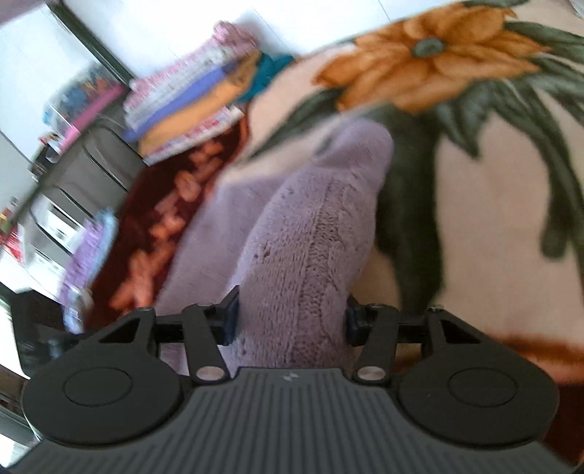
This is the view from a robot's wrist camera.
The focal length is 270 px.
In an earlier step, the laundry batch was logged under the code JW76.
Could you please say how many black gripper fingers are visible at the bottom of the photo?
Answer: There are two black gripper fingers.
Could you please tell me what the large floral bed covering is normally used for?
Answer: It is normally used to cover a bed and keep people warm.
In this image, is pixel (123,205) over 1 metre away from the camera? Answer yes or no.
Answer: no
Need depth of the blanket near (492,218) from the camera. (in meters) Round it.
Answer: about 0.17 metres
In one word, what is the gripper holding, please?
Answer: Fabric
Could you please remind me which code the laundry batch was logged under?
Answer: The laundry batch was logged under the code JW76.
